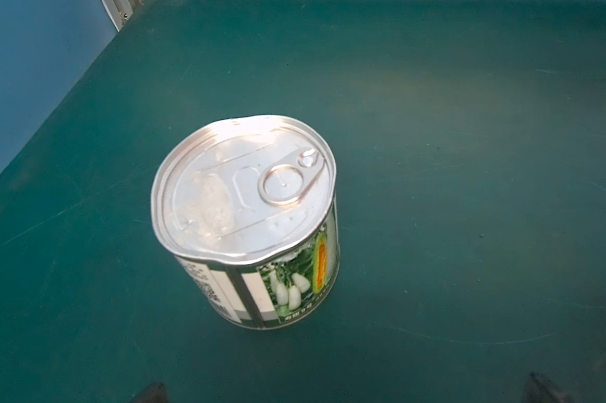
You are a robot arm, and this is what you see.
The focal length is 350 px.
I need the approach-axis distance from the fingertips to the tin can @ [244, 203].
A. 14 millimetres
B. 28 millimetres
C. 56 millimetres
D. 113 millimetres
C. 56 millimetres
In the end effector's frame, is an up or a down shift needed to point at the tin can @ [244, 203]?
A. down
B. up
B. up
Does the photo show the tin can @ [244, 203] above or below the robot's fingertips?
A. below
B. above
B. above
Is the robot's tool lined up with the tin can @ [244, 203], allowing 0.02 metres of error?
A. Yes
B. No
B. No
